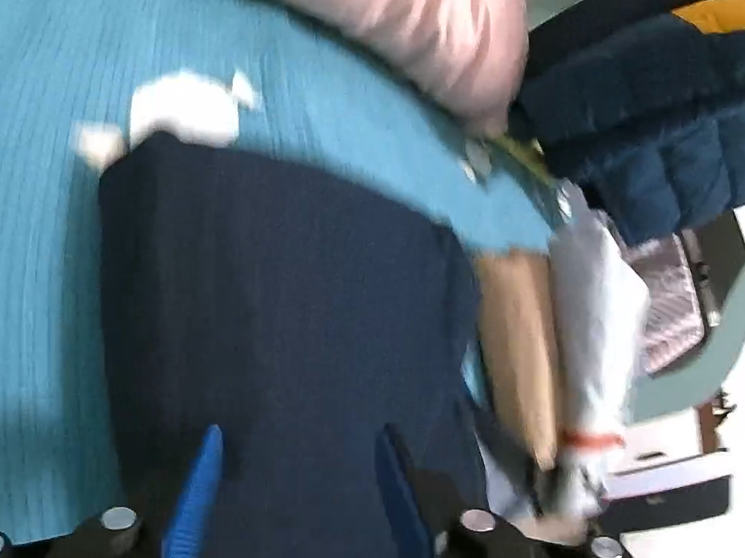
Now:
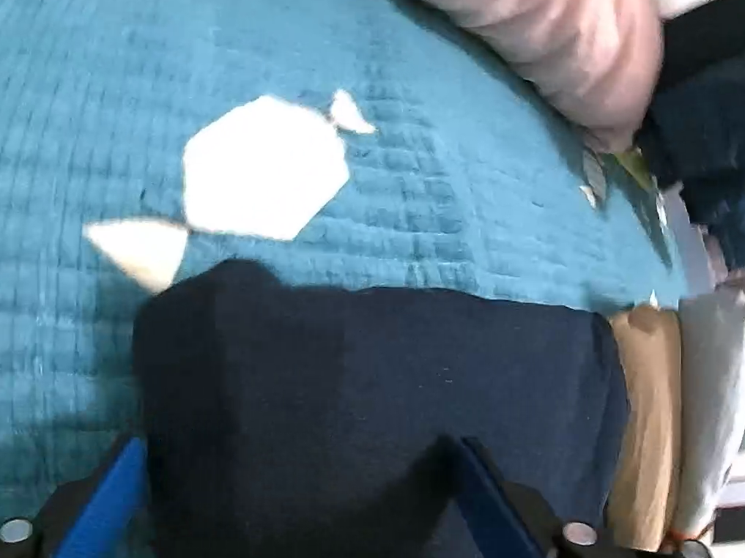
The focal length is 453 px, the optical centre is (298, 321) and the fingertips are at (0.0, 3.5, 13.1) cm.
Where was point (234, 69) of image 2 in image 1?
[165, 53]
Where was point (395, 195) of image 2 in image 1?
[273, 140]
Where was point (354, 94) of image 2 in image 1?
[248, 72]
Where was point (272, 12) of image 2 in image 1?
[196, 20]
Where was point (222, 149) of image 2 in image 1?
[154, 103]
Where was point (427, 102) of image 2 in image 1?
[308, 84]
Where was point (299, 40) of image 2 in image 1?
[213, 38]
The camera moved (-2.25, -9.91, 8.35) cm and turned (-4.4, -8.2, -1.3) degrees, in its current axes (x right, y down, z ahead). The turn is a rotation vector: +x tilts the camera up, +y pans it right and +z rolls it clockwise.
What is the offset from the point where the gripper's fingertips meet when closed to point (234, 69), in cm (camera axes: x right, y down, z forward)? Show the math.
Same point in image 1: (165, 53)
Lens distortion: too large to triangulate
Depth by eye ≈ 20.0 cm
Right of the camera ≈ -3.2 cm
Down from the camera ≈ -12.6 cm
Offset = (right, down, depth) − fingertips = (-3.2, -12.6, 20.0) − (0.0, 3.5, 13.1) = (-3.2, -16.1, 6.9) cm
Between the fingers? no
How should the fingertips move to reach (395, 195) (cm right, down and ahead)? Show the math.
Same point in image 1: (273, 140)
Lens distortion: too large to triangulate
Depth by eye ≈ 24.0 cm
Right of the camera ≈ 5.3 cm
Down from the camera ≈ -6.9 cm
Offset = (right, down, depth) − fingertips = (5.3, -6.9, 24.0) − (0.0, 3.5, 13.1) = (5.3, -10.4, 10.9) cm
Between the fingers? no
